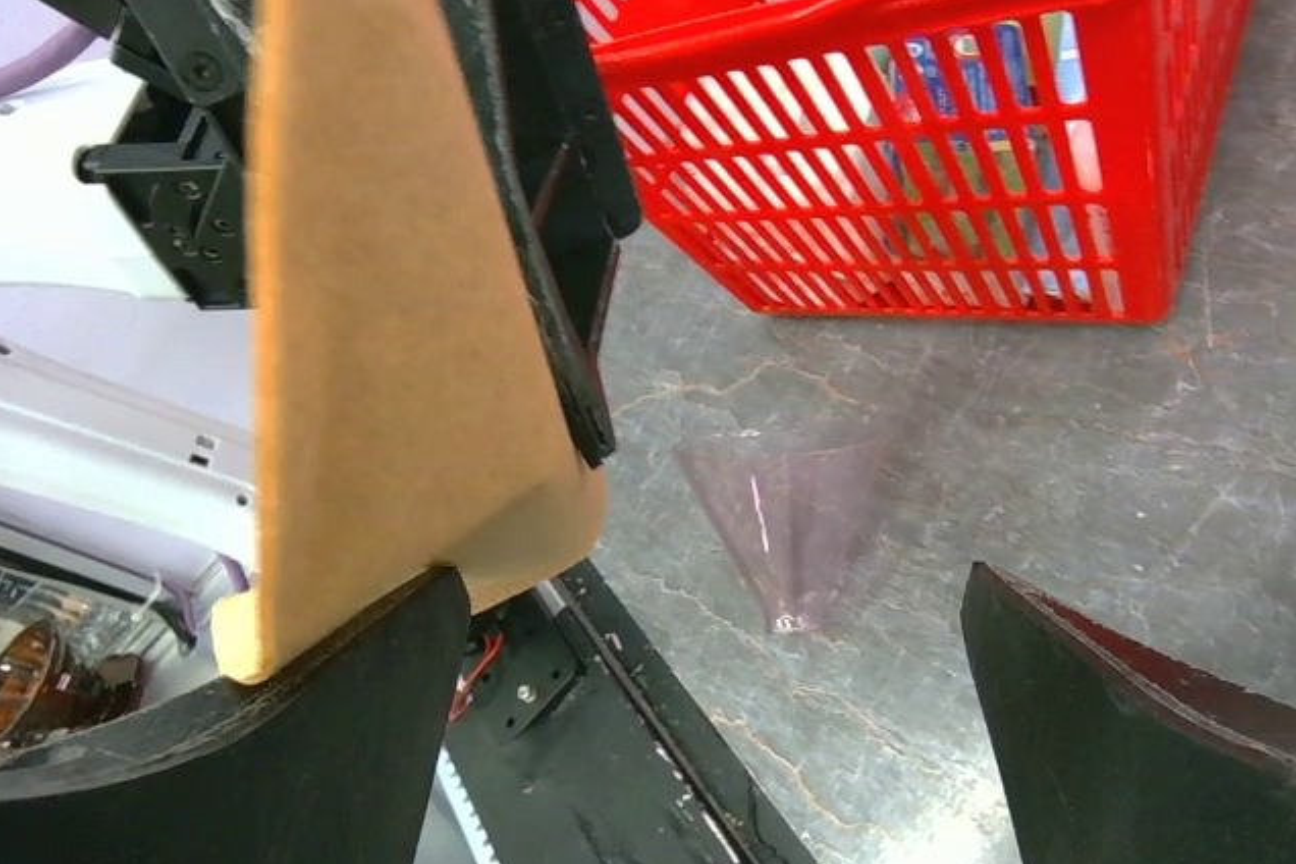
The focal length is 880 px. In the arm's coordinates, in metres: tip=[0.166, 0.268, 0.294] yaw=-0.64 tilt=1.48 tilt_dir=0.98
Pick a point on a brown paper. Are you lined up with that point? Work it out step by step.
Brown paper: at (418, 471)
Spot straight below the gripper: (1061, 855)
Offset right in the image: about -0.009 m
Offset up in the image: about -0.006 m (measured parallel to the ground, though from here the point appears above the landing spot)
Image right, in the arm's axes = (cos(yaw), sin(yaw)) = (cos(-0.64), sin(-0.64)) = (0.802, -0.597)
Image up, in the arm's axes = (-sin(yaw), cos(yaw)) = (0.597, 0.802)
Move = offset right * image right + offset up * image up = -0.009 * (0.802, -0.597) + (-0.006) * (0.597, 0.802) = (-0.011, 0.001) m
Goal = tip + move = (0.166, 0.268) + (-0.011, 0.001) = (0.155, 0.269) m
Distance to move = sqrt((-0.011)^2 + 0.001^2) = 0.011 m
Lined up (within 0.02 m)? 0.011 < 0.02, so yes
